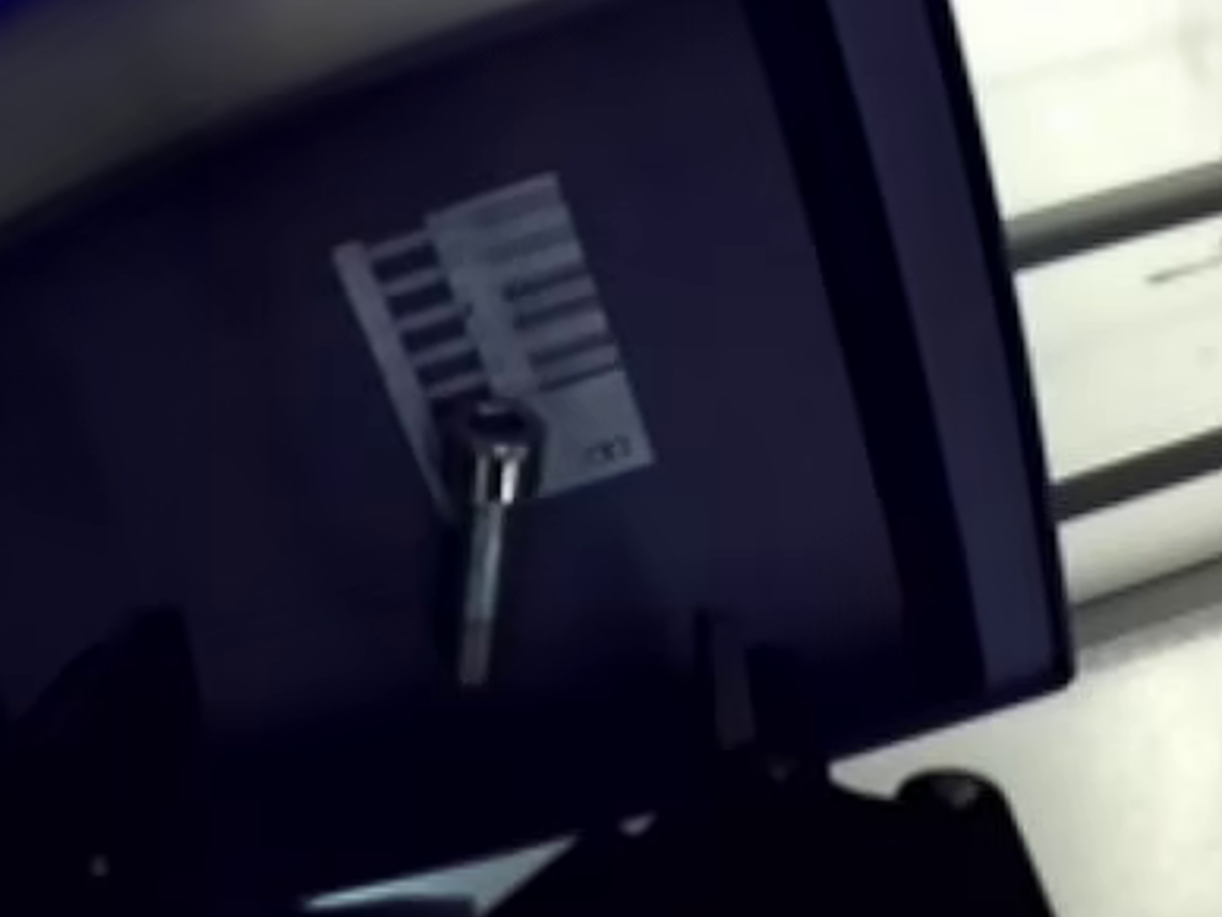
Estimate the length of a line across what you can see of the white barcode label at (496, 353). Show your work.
Actual span ≈ 3.6 cm
Opposite edges: (390, 394), (605, 313)
Span in pixels = √((605 - 390)² + (394 - 313)²) = 230 px
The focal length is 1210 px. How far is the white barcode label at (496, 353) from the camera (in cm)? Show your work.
Depth = focal length · actual span / span in pixels = 1210 · 3.6 / 230 = 18.9 cm
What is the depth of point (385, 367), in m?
0.185
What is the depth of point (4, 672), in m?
0.208
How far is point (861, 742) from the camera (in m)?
0.207
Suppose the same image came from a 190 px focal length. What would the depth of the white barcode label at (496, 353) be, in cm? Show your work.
Depth = focal length · actual span / span in pixels = 190 · 3.6 / 230 = 3.0 cm
